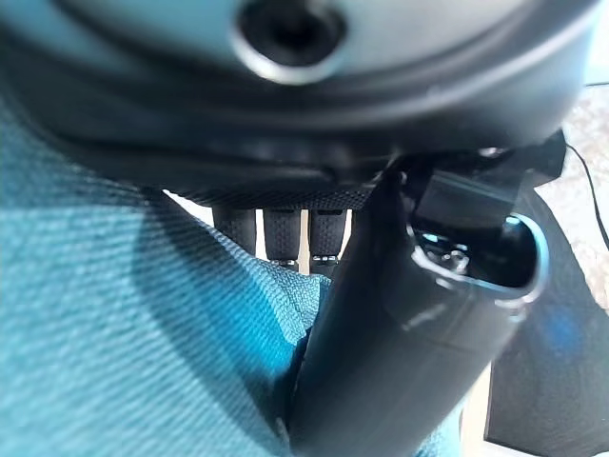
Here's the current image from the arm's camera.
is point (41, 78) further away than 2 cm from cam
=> Yes.
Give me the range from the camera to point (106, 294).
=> That's 6.1 cm.
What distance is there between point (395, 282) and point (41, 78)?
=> About 7.7 cm apart.
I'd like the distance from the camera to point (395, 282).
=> Roughly 6.7 cm from the viewpoint.
